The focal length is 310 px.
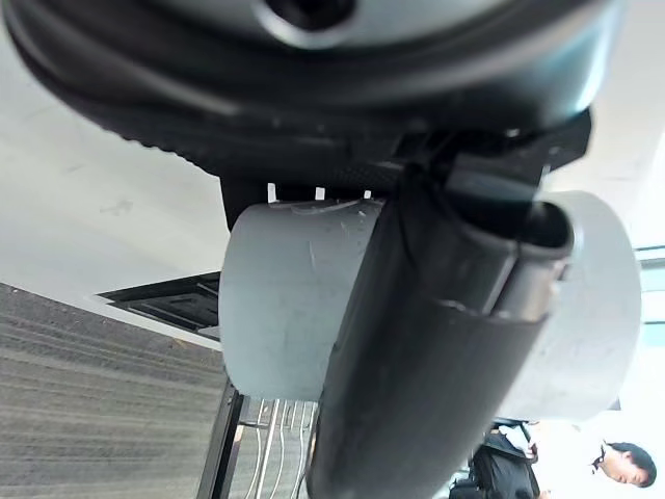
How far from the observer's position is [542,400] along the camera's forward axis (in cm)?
8.8

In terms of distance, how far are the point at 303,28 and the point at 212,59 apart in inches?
0.51

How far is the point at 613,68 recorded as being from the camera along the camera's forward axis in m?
0.146

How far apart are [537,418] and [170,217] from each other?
0.293m

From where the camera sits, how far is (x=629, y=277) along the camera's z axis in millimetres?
79

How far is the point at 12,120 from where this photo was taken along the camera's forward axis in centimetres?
18.8

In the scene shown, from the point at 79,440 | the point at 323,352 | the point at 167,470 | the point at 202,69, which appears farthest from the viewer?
the point at 167,470

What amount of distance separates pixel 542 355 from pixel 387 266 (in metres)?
0.060

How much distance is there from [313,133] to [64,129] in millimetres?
226

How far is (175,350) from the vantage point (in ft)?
2.402

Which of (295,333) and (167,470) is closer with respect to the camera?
(295,333)

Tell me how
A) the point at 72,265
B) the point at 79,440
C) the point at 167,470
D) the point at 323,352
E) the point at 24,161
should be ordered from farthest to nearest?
the point at 167,470
the point at 79,440
the point at 72,265
the point at 24,161
the point at 323,352

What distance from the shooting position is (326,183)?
84 mm

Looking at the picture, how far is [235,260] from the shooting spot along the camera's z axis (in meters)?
0.088

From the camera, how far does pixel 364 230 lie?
0.290 feet

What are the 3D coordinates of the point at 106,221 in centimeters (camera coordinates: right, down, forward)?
(-22.9, -3.7, 30.1)

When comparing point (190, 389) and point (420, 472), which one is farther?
point (190, 389)

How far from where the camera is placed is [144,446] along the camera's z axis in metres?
0.658

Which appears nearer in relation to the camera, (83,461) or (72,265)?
(72,265)

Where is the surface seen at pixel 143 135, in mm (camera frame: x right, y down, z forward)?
(-36, -22, 56)

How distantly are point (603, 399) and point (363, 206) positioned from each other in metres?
0.083

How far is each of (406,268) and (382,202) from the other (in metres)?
0.045

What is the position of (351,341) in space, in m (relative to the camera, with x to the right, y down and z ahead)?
(0.001, 0.016, 0.064)
